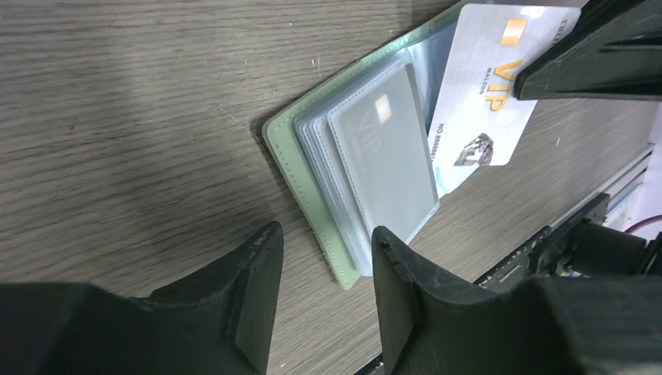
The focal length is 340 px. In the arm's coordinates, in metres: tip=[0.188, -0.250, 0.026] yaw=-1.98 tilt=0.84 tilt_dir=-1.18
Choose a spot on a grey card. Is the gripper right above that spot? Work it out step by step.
Grey card: pixel (375, 120)
Spot straight below the gripper: (316, 225)
Error right in the image ≈ 0.027 m
Error up in the image ≈ 0.046 m
Image right, in the arm's axes = (cos(yaw), sin(yaw)) = (cos(-1.98), sin(-1.98)) = (-0.398, -0.917)
Image up, in the arm's axes = (-sin(yaw), cos(yaw)) = (0.917, -0.398)
Move = error right · image right + error up · image up = 0.027 · (-0.398, -0.917) + 0.046 · (0.917, -0.398) = (0.031, -0.043) m
Target = tip + move = (0.188, -0.250) + (0.031, -0.043) = (0.219, -0.293) m
Length of the move = √(0.031² + (-0.043)²) = 0.053 m
Lined up (within 0.02 m)? 0.053 ≥ 0.02, so no
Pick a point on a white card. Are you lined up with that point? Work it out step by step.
White card: pixel (507, 34)
Spot straight below the gripper: (316, 225)
Error right in the image ≈ 0.081 m
Error up in the image ≈ 0.083 m
Image right, in the arm's axes = (cos(yaw), sin(yaw)) = (cos(-1.98), sin(-1.98)) = (-0.398, -0.917)
Image up, in the arm's axes = (-sin(yaw), cos(yaw)) = (0.917, -0.398)
Move = error right · image right + error up · image up = 0.081 · (-0.398, -0.917) + 0.083 · (0.917, -0.398) = (0.044, -0.107) m
Target = tip + move = (0.188, -0.250) + (0.044, -0.107) = (0.232, -0.357) m
Length of the move = √(0.044² + (-0.107)²) = 0.116 m
Lined up (within 0.02 m)? 0.116 ≥ 0.02, so no
